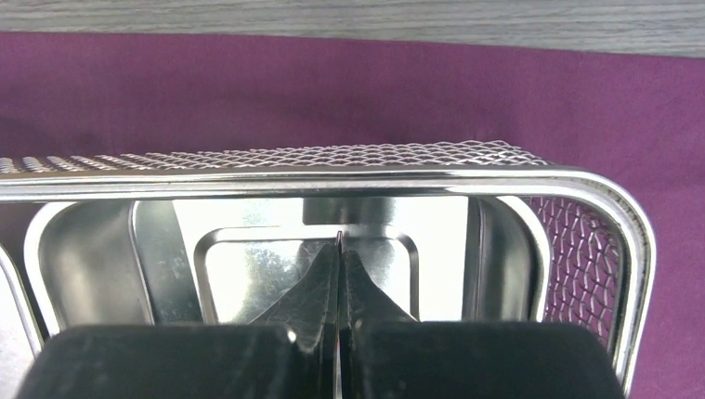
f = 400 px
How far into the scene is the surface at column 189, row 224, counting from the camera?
162 mm
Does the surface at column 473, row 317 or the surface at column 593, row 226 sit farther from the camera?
the surface at column 473, row 317
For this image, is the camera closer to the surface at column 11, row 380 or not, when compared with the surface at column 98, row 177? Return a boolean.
false
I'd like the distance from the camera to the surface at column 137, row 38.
148 mm
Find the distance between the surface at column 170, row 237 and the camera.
164 mm
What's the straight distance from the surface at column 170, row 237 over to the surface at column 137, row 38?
77 mm
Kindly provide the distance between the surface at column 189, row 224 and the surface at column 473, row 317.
124 mm
